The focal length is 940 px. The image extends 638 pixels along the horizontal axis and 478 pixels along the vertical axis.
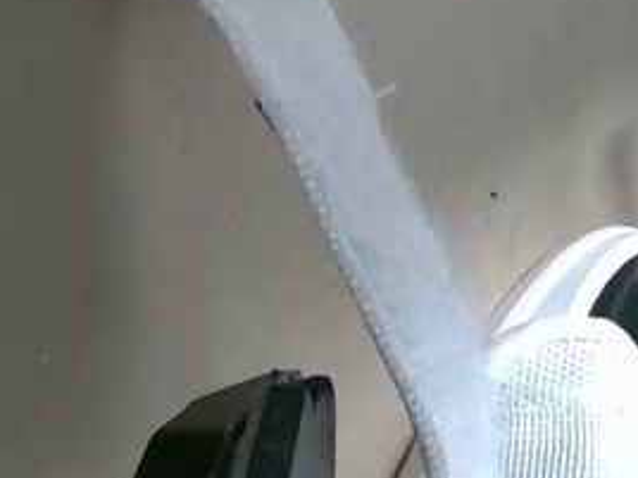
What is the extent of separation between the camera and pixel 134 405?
110 mm

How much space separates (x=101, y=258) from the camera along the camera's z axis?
10.6 centimetres

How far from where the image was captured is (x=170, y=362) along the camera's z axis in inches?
4.46

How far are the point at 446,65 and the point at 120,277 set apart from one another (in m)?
0.072

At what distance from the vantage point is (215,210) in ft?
0.383

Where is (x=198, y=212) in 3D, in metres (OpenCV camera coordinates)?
(-0.014, -0.003, 0.115)

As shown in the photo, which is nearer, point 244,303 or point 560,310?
point 244,303

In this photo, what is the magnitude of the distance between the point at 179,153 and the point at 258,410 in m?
0.039

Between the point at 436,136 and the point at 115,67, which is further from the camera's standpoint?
the point at 436,136

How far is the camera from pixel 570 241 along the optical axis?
189 millimetres

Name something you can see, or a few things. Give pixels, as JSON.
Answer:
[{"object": "loose strap", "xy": [382, 284]}]

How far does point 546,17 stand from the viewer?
0.586 feet

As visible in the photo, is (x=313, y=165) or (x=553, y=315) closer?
(x=313, y=165)

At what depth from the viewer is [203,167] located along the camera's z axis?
0.378 feet

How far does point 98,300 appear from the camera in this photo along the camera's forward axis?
10.6 centimetres

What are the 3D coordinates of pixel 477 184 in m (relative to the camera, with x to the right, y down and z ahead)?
(0.028, -0.010, 0.167)

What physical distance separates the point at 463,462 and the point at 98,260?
46 mm

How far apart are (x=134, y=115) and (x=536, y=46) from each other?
96 mm
